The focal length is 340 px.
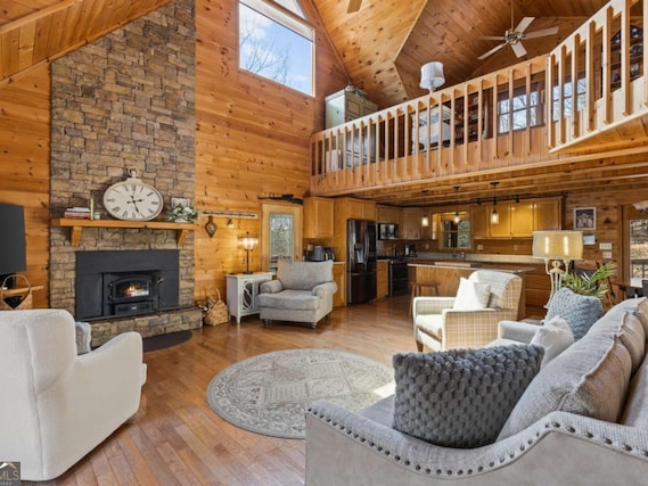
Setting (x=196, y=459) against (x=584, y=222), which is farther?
(x=584, y=222)

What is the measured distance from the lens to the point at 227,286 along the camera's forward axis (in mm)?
5416

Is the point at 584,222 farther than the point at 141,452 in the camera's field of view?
Yes

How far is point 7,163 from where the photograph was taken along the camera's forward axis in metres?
3.67

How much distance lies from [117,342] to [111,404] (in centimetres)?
38

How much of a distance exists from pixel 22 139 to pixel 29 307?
1.90 meters

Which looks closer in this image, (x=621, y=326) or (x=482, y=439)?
(x=482, y=439)

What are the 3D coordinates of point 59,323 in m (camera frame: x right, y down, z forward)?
(-1.34, 0.41, 1.69)

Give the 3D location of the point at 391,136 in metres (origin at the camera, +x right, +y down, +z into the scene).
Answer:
(1.42, -2.28, 7.37)

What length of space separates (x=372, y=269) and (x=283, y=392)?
460 cm

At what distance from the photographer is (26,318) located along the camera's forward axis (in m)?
1.61

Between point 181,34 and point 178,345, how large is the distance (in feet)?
14.6

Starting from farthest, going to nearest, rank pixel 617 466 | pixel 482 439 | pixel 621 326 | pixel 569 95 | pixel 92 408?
pixel 569 95
pixel 92 408
pixel 621 326
pixel 482 439
pixel 617 466

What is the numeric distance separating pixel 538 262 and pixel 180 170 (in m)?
7.01

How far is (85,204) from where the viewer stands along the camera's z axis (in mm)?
4169

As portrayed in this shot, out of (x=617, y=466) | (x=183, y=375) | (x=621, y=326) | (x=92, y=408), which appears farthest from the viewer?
(x=183, y=375)

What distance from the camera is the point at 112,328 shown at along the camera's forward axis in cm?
416

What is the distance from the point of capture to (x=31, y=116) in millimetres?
3800

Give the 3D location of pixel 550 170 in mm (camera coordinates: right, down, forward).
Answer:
(2956, -953, 4598)

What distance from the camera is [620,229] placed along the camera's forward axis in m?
6.60

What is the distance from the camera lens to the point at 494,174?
4.84 meters

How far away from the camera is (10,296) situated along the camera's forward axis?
3.37 metres

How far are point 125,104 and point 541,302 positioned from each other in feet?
25.7
